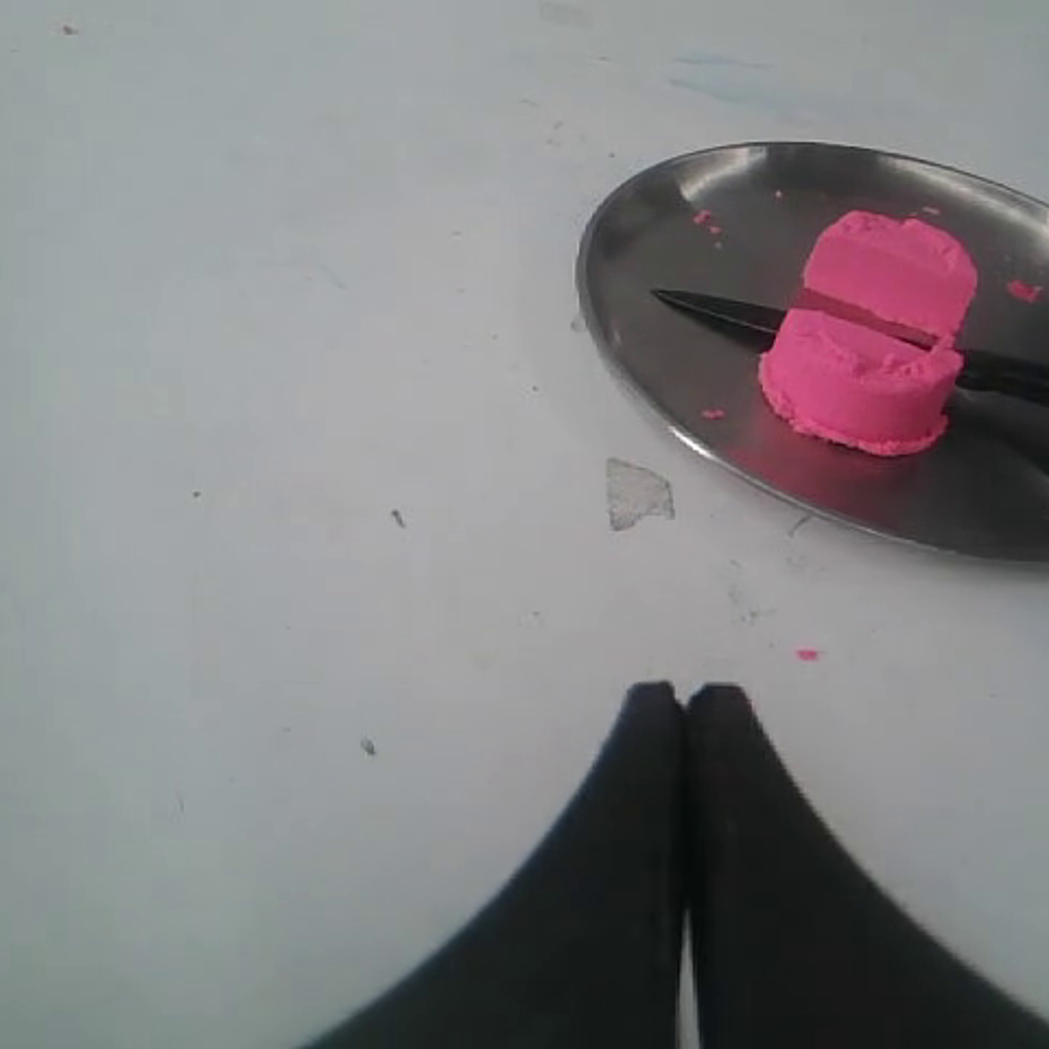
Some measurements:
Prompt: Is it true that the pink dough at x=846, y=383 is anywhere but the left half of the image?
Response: yes

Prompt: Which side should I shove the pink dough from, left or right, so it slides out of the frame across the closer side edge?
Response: left

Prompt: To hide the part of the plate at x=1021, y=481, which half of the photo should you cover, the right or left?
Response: right

